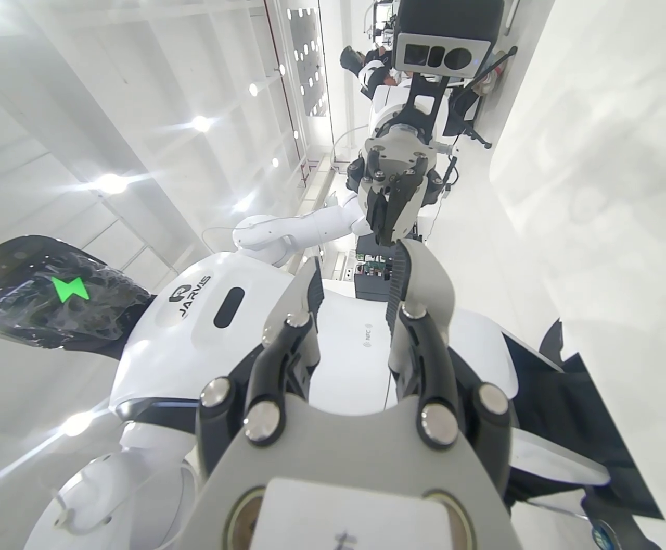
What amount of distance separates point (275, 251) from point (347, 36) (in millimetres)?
6724

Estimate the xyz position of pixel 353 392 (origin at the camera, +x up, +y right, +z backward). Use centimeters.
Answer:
(-20.0, 0.1, -34.2)

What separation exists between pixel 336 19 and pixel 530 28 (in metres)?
5.268

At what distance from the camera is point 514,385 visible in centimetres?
36.9

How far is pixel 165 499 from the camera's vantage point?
298mm

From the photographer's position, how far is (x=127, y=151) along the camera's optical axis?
3.347 metres

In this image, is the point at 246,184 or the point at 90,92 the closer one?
the point at 90,92

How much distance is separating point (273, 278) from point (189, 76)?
5184 millimetres

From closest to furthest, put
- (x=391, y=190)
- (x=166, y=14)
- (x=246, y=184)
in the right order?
1. (x=391, y=190)
2. (x=166, y=14)
3. (x=246, y=184)

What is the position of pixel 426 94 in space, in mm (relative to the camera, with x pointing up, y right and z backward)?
(162, 73, -231)

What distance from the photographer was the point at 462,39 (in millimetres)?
152

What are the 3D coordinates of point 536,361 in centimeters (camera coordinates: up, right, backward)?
(-26.9, 47.2, -59.6)

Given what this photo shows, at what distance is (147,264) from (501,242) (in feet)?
16.423

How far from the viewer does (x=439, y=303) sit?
8.8 centimetres

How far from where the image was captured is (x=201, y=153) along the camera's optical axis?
165.50 inches

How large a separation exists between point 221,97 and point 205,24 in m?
1.022

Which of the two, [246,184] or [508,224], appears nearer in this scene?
[508,224]

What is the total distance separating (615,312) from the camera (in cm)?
24.2

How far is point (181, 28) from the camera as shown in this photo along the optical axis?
3.579 meters

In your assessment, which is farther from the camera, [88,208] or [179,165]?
[179,165]

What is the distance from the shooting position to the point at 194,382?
1.039ft

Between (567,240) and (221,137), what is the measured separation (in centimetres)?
552.6

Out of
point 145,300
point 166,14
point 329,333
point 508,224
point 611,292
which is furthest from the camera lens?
point 166,14
